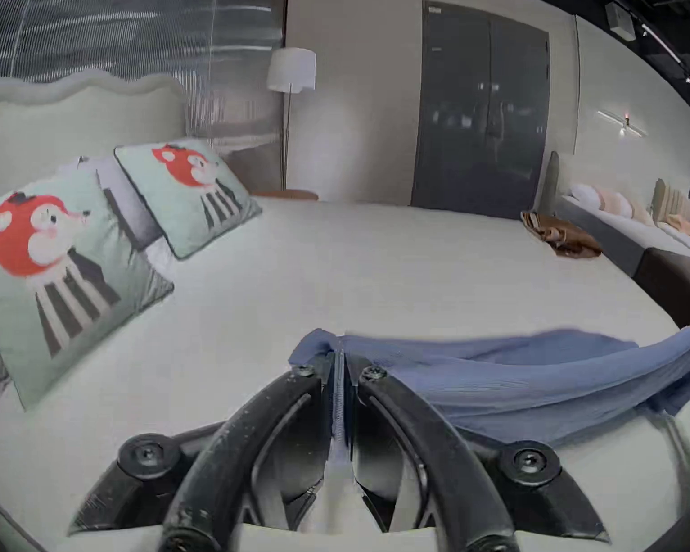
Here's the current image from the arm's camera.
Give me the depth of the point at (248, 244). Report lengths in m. The depth is 0.685m.
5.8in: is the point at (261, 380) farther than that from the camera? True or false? true
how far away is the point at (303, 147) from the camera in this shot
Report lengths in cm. It's 238.4cm away.
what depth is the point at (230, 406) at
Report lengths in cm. I'd say 28.4cm.
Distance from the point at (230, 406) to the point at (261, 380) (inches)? 2.3in
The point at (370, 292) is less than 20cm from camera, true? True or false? false
